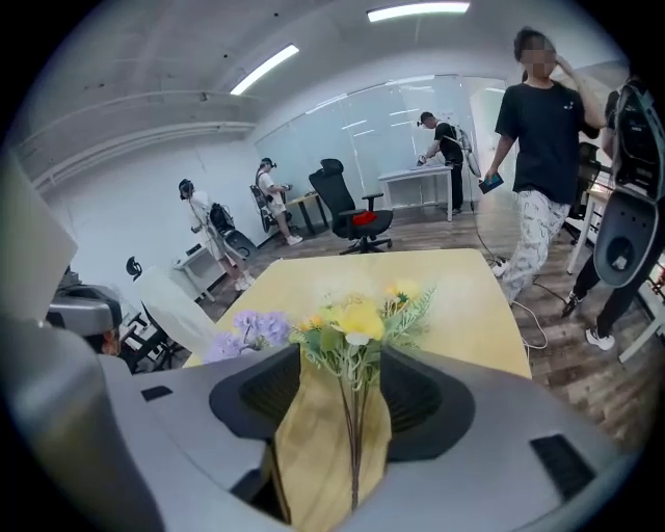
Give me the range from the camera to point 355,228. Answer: 1.47 meters
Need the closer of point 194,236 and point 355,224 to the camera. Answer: point 355,224
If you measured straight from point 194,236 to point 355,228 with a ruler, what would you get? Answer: 2.91 meters
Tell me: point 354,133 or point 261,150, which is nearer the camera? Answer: point 354,133
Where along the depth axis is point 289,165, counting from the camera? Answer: 3.37 meters
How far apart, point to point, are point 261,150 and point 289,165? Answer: 0.95 meters
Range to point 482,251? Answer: 1.37 meters
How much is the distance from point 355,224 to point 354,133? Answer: 2.52 meters
